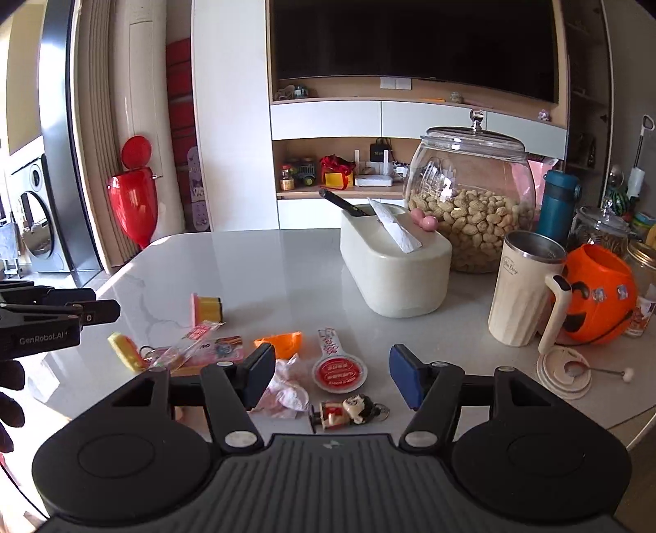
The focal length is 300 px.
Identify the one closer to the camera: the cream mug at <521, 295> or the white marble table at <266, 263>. The cream mug.
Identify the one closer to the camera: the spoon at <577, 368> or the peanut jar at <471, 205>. The spoon.
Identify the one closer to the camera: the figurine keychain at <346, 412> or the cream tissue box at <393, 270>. The figurine keychain.
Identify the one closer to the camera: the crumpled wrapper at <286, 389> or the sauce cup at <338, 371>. The crumpled wrapper.
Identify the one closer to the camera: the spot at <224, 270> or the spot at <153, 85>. The spot at <224, 270>.
